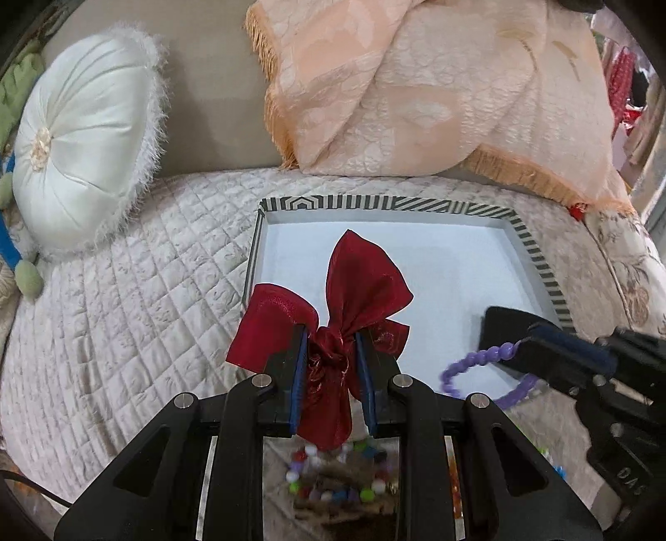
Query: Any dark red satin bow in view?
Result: yes
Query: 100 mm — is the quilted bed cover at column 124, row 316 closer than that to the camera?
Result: no
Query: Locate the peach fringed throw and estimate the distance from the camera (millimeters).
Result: column 437, row 96, 263 mm
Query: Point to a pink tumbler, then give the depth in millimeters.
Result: not visible
